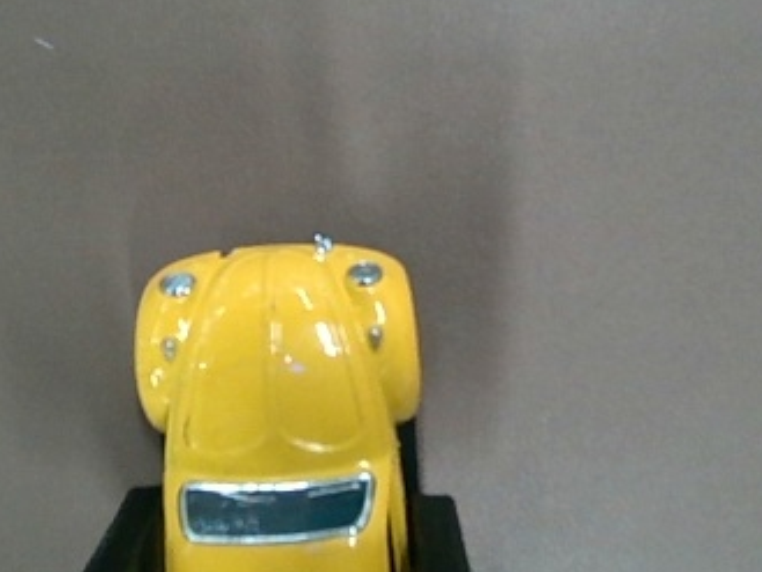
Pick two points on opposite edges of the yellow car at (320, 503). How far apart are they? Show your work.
True span ≈ 3.6 cm
Edge pixels: (166, 504), (407, 503)
Span in the image = √((407 − 166)² + (504 − 503)²) = 241 px
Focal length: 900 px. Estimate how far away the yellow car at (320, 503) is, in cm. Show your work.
Distance from the camera = focal length × true span / span in the image = 900 × 3.6 / 241 = 13.4 cm
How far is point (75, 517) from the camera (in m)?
0.17
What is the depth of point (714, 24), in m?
0.16
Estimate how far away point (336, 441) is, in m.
0.13
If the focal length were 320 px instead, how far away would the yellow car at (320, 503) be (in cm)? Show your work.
Distance from the camera = focal length × true span / span in the image = 320 × 3.6 / 241 = 4.8 cm
